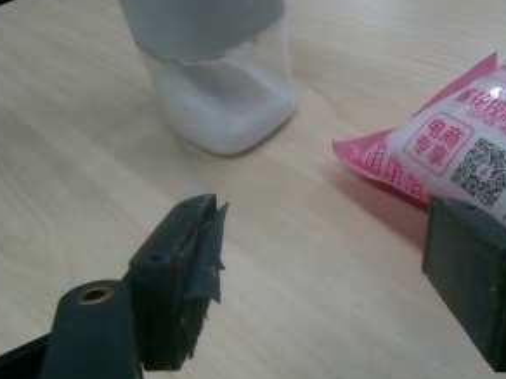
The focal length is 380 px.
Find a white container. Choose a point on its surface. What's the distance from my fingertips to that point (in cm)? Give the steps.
Where the fingertips would meet: at (316, 215), depth ~ 11.2 cm
White container: at (207, 30), depth ~ 17.0 cm
Forward = object depth - fingertip depth = 17.0 - 11.2 = 5.8 cm
Right of the fingertips ~ -4.5 cm
Down from the fingertips ~ -8.1 cm
Distance = sqrt(forward**2 + right**2 + down**2) = sqrt(5.8**2 + (-4.5)**2 + (-8.1)**2) = 10.9 cm
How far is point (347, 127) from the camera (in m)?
0.238
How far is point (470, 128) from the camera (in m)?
0.155
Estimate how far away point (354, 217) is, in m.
0.191
